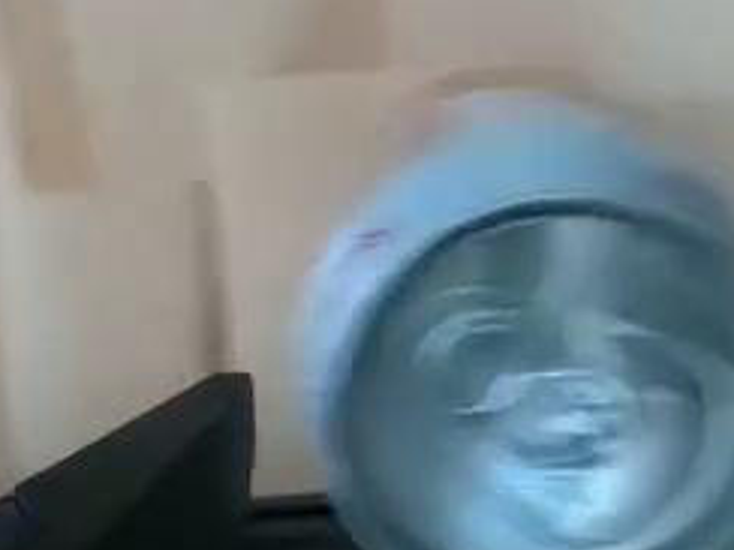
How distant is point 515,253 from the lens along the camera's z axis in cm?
11.1

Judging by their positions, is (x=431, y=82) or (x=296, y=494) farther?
(x=296, y=494)

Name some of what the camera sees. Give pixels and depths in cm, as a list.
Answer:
- lone silver can (548, 377): 11.2 cm

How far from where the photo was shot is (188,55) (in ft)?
0.73

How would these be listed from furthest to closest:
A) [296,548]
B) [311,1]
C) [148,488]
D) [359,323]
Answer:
[296,548] → [311,1] → [359,323] → [148,488]

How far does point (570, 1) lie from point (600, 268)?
0.13 m

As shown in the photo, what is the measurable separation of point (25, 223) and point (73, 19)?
0.05 m

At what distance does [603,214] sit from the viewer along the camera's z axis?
0.363 ft

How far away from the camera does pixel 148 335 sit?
240 mm

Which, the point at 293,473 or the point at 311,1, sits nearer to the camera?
the point at 311,1

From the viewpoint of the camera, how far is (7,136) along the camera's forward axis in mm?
229

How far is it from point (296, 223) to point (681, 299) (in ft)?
0.44

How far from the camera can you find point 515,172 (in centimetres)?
11.4

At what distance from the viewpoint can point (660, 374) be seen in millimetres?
111

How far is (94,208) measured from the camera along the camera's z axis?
233mm

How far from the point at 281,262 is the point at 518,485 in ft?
0.43

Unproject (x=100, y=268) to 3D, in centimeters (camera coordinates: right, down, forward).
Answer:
(-6.3, -0.2, 23.7)

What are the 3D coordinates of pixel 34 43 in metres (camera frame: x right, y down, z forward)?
(-0.075, -0.053, 0.224)
